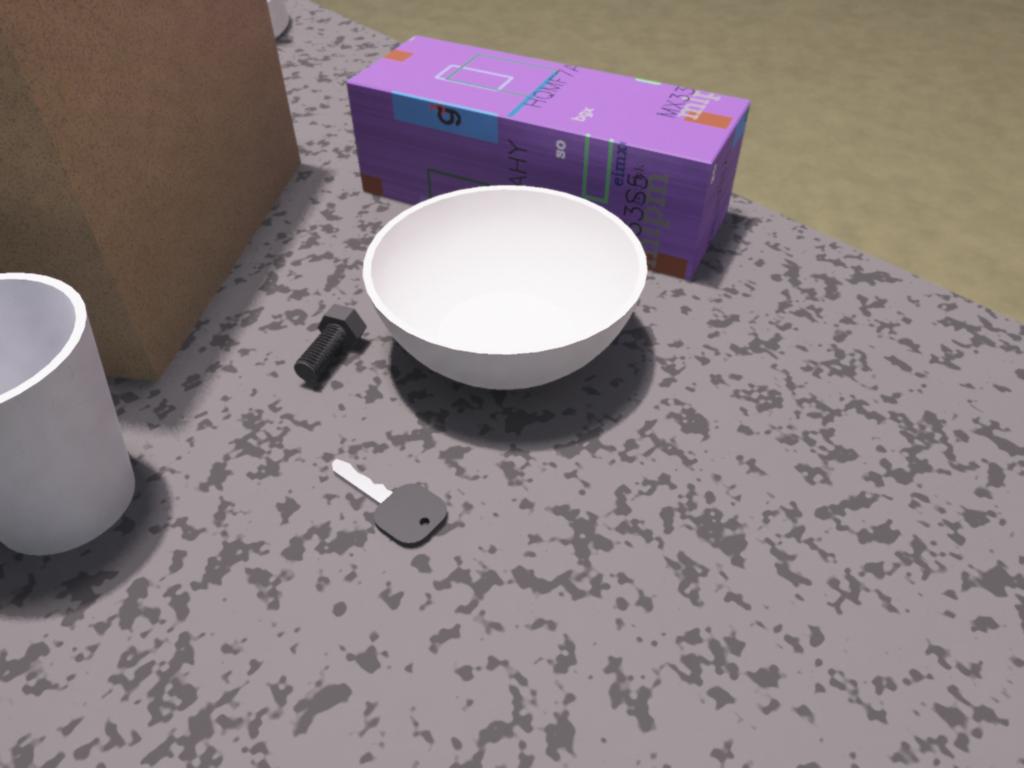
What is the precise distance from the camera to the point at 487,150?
16.49 inches

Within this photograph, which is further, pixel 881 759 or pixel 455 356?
pixel 455 356

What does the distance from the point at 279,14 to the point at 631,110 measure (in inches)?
14.92

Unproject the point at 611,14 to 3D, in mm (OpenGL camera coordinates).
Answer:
(315, 1169, -2517)

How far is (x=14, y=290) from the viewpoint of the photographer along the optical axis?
284 millimetres

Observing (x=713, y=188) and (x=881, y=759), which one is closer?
(x=881, y=759)

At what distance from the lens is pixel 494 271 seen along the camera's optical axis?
1.315 ft

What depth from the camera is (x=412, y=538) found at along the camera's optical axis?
0.297 metres

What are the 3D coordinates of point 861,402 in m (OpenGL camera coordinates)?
(0.154, -0.008, -0.351)

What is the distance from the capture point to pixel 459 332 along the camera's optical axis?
1.247 ft

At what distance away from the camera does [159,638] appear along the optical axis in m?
0.273

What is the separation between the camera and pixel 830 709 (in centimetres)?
25.4

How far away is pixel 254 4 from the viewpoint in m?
0.422

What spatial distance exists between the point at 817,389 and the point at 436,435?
171mm

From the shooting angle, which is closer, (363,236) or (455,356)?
(455,356)

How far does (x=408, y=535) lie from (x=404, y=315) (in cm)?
11.2

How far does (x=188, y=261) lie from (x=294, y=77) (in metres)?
0.277
